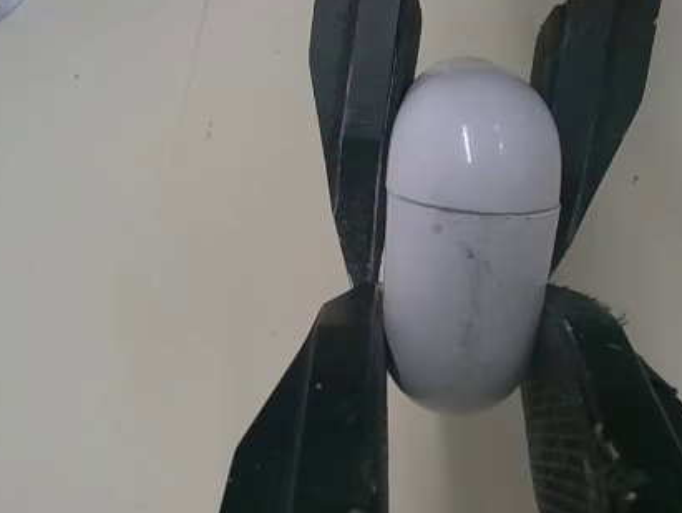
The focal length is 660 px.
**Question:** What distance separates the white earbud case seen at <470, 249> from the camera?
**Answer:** It's about 7.4 cm away.

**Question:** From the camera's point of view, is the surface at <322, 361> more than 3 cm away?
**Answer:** yep

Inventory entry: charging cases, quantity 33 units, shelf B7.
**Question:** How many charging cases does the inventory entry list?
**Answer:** 33 units

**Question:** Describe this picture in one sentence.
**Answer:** A glossy white, rounded case with a seam across it is held between dark gripper fingers over a plain cream-coloured surface.

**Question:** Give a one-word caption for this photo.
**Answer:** Gripping

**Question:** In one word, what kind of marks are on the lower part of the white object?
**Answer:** Smudges

